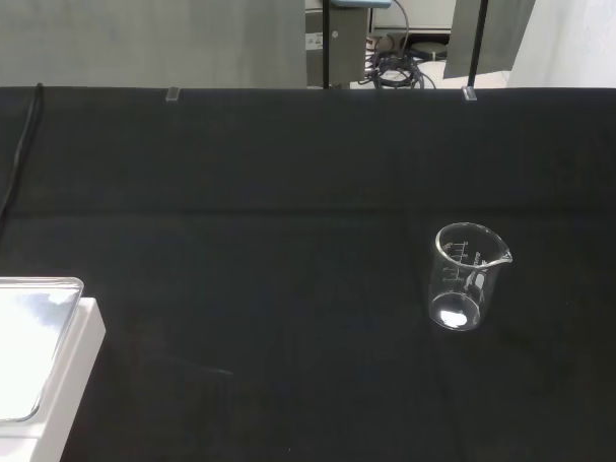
Point (41, 62) or point (116, 95): which one is nearer the camera?
A: point (41, 62)
B: point (116, 95)
B
Point (251, 404) or point (242, 110): which one is nearer the camera?
A: point (242, 110)
B: point (251, 404)
B
Point (137, 417) or point (398, 57): which one is nearer the camera?
A: point (398, 57)
B: point (137, 417)
B
Estimate the distance between the camera and point (552, 173).
A: 42 cm
B: 91 cm
B
